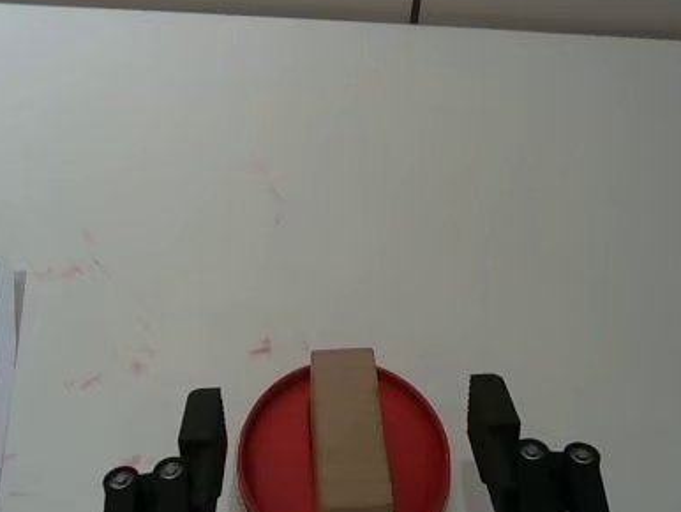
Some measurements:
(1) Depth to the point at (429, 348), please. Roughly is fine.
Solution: Estimated at 27 cm.
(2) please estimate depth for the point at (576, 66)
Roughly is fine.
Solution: Maybe 38 cm.
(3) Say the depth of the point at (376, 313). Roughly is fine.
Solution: Roughly 28 cm.
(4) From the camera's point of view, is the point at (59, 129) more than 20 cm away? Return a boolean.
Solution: true
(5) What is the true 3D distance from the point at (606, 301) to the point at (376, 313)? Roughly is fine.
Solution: That's roughly 10 cm.
